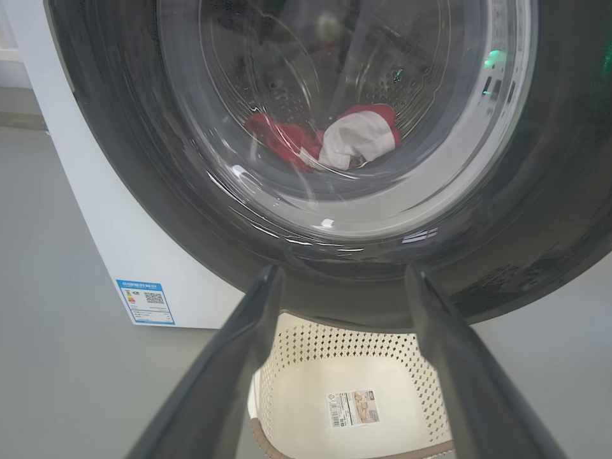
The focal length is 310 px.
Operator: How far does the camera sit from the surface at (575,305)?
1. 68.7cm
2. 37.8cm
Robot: 1.
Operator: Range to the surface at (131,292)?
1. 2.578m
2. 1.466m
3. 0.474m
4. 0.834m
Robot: 3.
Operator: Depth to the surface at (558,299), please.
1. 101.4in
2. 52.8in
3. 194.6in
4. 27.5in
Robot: 4.
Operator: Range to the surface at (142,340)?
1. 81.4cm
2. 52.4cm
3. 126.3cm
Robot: 2.
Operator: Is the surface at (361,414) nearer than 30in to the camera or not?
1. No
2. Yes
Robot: 2.
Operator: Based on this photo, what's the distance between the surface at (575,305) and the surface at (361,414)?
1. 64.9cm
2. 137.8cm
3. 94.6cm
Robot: 1.
